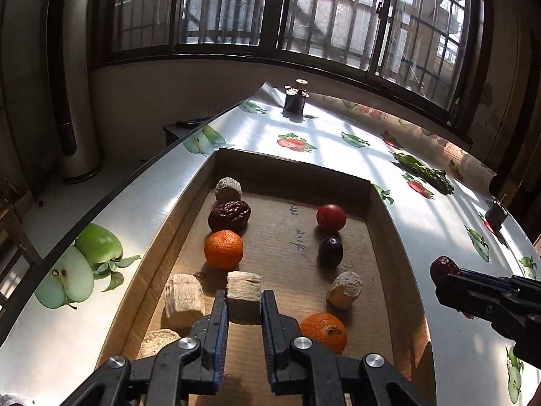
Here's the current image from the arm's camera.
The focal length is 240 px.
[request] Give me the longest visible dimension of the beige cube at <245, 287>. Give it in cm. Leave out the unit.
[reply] 2.6
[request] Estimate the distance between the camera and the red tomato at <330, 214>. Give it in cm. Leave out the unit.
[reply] 21.9
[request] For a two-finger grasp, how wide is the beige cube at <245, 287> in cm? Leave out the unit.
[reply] 1.6
